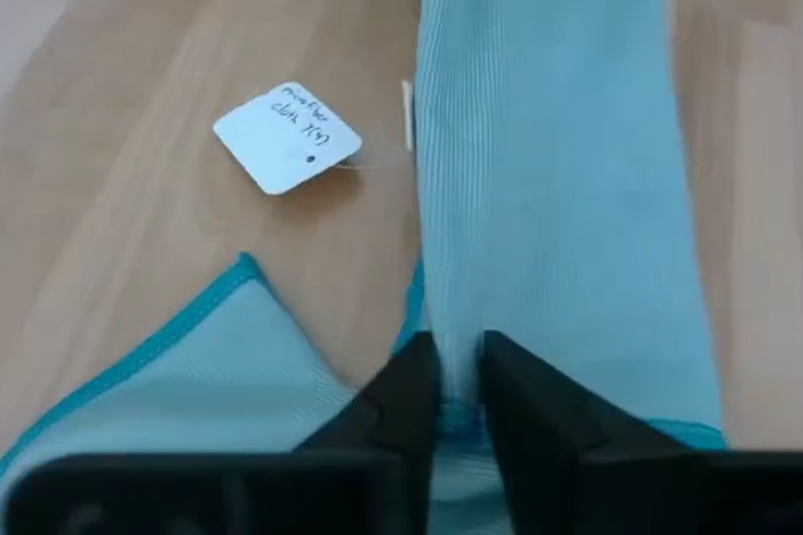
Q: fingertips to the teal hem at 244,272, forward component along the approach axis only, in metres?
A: 0.04 metres
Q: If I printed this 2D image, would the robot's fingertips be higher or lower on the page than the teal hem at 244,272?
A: Lower
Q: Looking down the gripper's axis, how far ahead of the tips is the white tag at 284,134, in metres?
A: 0.07 metres
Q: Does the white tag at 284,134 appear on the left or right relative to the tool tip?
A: Left
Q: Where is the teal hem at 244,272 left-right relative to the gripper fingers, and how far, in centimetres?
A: 6 centimetres to the left
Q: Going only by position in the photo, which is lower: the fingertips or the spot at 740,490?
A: The spot at 740,490
